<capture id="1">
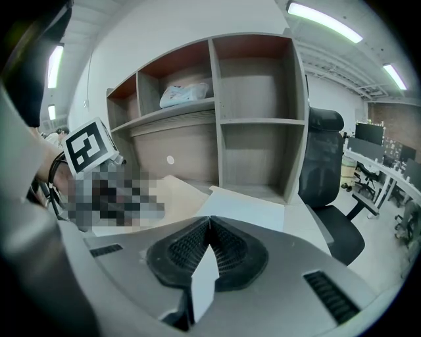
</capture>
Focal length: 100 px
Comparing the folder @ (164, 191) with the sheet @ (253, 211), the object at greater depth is the folder.
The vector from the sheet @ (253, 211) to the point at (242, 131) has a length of 12 inches.
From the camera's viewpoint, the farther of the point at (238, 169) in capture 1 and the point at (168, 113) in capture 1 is the point at (238, 169) in capture 1.
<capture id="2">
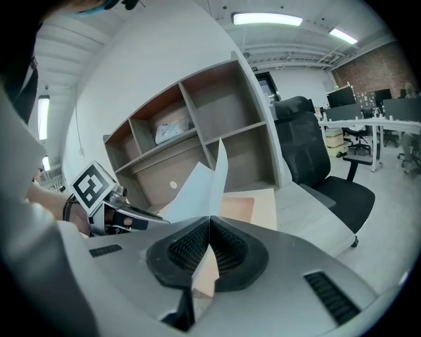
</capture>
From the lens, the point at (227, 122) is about 18 inches away.
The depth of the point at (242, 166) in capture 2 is 20 inches.
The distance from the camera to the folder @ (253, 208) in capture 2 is 10 inches.
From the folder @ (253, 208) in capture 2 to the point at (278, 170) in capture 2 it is 8 inches.
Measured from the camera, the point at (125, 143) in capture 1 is 20 inches away.
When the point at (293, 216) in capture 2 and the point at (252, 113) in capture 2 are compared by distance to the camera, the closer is the point at (293, 216) in capture 2.
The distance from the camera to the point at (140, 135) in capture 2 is 17 inches.
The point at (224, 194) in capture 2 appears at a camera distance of 16 inches.
